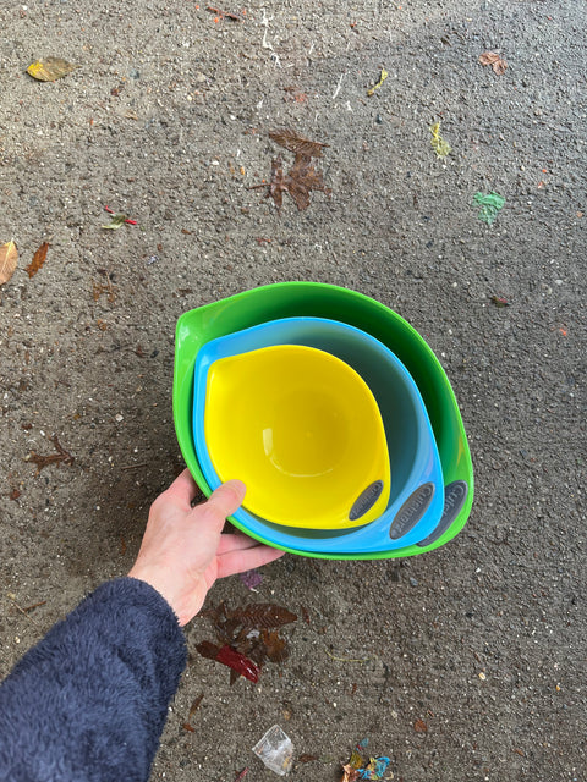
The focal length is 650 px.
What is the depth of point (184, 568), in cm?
47.6
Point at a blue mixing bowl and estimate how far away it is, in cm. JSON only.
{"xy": [398, 425], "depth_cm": 56.3}
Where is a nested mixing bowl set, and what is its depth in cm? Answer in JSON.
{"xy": [323, 422], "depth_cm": 58.6}
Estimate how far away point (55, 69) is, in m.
0.62
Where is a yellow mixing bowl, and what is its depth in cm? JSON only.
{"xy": [299, 438], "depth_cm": 59.2}
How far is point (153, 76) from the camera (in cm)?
62.7
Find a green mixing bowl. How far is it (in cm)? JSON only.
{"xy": [369, 324], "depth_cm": 56.1}
